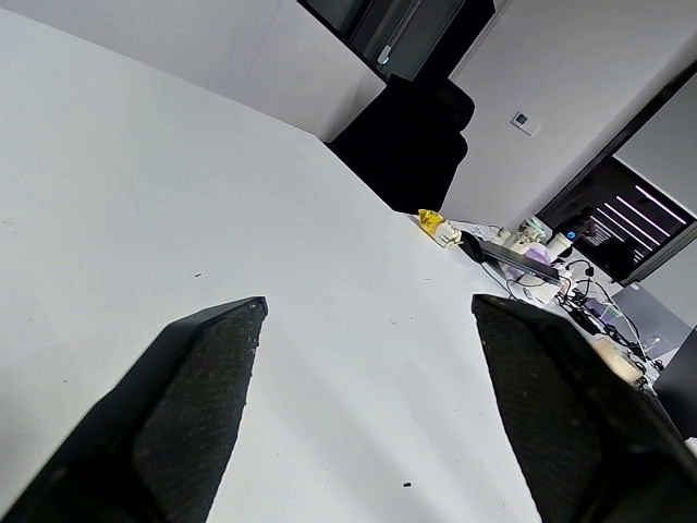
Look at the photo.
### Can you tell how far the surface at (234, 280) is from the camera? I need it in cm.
Roughly 21.2 cm from the viewpoint.

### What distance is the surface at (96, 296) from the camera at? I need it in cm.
14.9 cm or so.

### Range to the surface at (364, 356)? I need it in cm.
Its depth is about 23.4 cm.

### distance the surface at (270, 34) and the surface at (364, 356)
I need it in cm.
My estimate is 118.7 cm.

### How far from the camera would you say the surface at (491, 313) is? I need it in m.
About 0.090 m.

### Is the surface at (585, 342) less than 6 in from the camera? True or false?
true

